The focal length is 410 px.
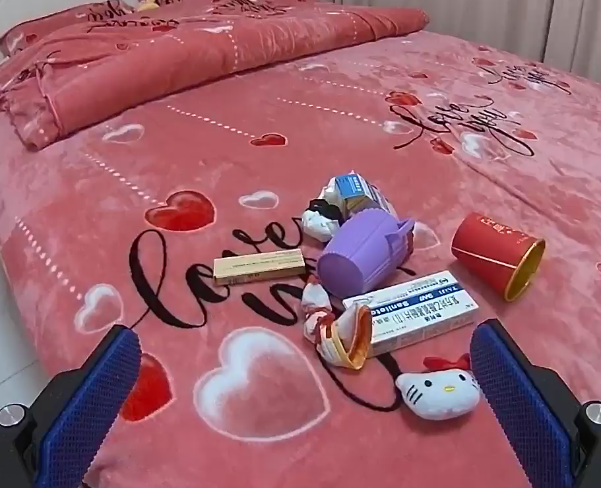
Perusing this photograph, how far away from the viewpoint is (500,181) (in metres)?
0.544

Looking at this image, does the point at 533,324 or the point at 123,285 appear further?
the point at 123,285

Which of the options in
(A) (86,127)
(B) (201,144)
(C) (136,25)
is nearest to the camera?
(B) (201,144)

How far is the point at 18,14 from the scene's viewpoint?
1258 mm

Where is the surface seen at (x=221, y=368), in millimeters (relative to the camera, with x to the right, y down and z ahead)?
(-63, 100, 312)

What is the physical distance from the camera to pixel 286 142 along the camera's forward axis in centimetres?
65.2

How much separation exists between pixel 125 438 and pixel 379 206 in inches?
12.83

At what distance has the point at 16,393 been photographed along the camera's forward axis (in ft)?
2.705

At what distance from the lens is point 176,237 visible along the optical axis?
44.9cm

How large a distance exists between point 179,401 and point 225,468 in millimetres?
66

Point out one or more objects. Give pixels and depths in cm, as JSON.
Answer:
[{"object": "Hello Kitty plush", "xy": [439, 391], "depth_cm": 25.8}, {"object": "long tan box", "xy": [258, 267], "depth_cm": 39.2}, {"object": "folded duvet", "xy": [201, 58], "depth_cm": 87.7}, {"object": "pink bed cover", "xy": [280, 467], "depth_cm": 24.5}]

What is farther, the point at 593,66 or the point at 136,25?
the point at 593,66

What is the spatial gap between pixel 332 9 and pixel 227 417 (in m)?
1.403

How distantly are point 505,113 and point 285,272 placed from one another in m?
0.703

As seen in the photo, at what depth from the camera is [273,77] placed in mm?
981

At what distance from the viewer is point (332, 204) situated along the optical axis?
43.5cm

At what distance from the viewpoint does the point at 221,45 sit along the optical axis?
35.71 inches

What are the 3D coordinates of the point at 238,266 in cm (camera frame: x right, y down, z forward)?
(-6.0, 2.2, 39.1)
